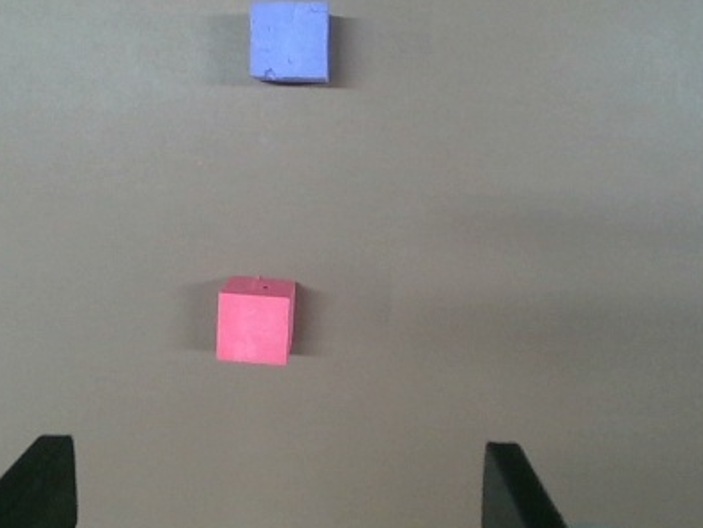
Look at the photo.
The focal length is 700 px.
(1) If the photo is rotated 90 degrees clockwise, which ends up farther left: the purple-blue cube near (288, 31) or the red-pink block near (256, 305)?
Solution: The red-pink block
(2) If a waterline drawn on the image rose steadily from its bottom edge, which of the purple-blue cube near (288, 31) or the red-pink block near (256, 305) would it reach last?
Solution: The purple-blue cube
